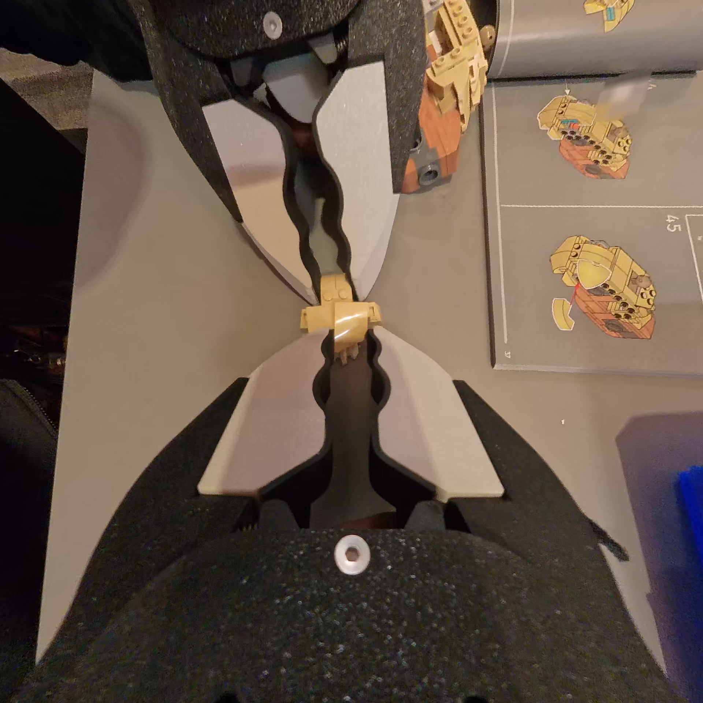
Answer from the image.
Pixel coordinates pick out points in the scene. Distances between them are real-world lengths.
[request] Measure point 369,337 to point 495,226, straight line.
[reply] 11.1 centimetres
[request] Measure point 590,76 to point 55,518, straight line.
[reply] 39.8 centimetres
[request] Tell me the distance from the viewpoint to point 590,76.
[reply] 18.4 centimetres
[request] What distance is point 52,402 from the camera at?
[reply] 17.7 centimetres
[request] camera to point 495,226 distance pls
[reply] 16.8 centimetres
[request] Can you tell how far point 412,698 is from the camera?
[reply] 3.7 centimetres
